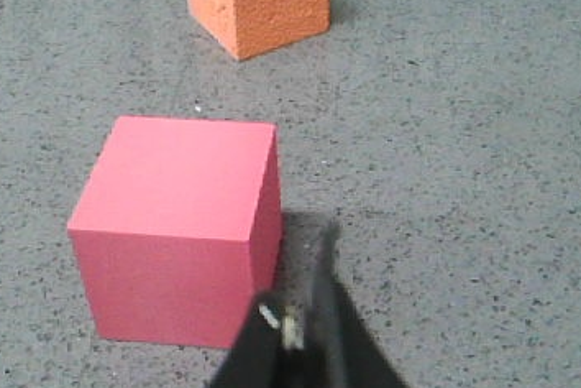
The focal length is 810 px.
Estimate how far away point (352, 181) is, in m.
0.366
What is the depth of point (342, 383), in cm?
8.5
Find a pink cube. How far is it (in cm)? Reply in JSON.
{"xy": [176, 226], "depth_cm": 26.6}
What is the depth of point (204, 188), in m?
0.280
